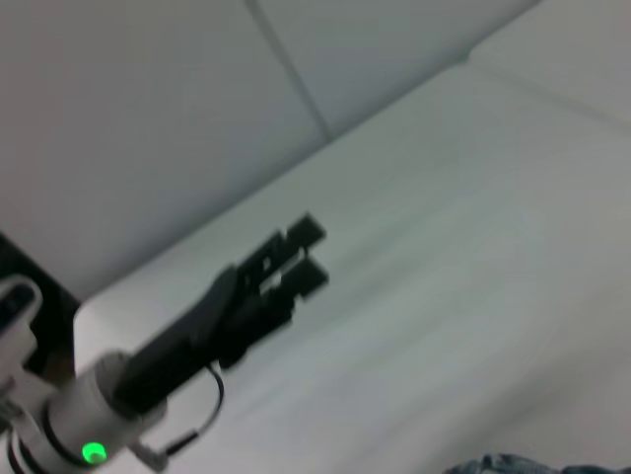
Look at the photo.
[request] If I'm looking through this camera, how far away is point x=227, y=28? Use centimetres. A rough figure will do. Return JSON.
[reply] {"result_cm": 66}
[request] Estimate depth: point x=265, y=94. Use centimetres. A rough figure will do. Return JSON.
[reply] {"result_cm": 72}
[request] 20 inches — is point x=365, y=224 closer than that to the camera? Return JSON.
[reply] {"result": false}
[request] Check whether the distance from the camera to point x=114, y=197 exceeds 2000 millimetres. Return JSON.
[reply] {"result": false}
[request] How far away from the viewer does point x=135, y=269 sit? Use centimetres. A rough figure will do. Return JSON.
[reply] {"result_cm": 77}
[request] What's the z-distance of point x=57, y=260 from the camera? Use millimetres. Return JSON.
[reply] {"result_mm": 736}
